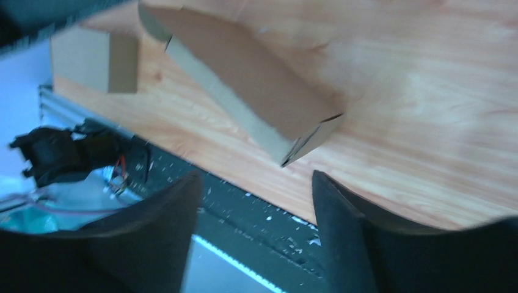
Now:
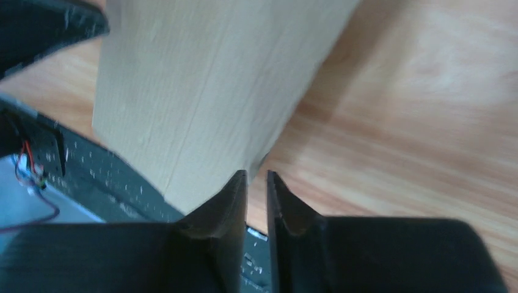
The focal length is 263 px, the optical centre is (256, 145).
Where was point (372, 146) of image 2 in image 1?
[379, 151]
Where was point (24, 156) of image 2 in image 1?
[115, 167]
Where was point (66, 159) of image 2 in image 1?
[150, 169]
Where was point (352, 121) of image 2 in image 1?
[366, 136]
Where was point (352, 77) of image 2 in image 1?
[365, 108]
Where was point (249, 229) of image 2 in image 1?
[293, 216]
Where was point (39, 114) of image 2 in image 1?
[134, 136]
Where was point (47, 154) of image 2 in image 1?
[137, 165]
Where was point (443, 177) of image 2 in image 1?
[425, 170]
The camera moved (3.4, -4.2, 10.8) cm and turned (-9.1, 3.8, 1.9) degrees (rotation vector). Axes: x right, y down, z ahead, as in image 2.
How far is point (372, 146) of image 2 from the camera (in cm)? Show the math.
Match in image 1: (379, 151)
Lens distortion: small
Corrected for the turn = (379, 151) rotated by (9.1, -3.8, -1.9) degrees = (359, 106)
Disparity in y = 106 - 146 = -40 px
Pixels from centre = 106 - 145 = -39 px
Depth = (focal length · move down - pixels from centre · move ahead) / disparity = (263 · (-4.2) - (-39) · 10.8) / (-40) = (-1104.6 - (-421.2)) / (-40) = -683.4 / (-40) = 17.1 cm
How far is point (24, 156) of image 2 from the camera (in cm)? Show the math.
Match in image 1: (115, 167)
Lens distortion: small
Corrected for the turn = (115, 167) rotated by (9.1, -3.8, -1.9) degrees = (92, 130)
Disparity in x = 92 - 24 = 68 px
Pixels from centre = 92 - 256 = -164 px
Depth = (focal length · move right - pixels from centre · move ahead) / disparity = (263 · 3.4 - (-164) · 10.8) / 68 = (894.2 - (-1771.2)) / 68 = 2665.4 / 68 = 39.2 cm
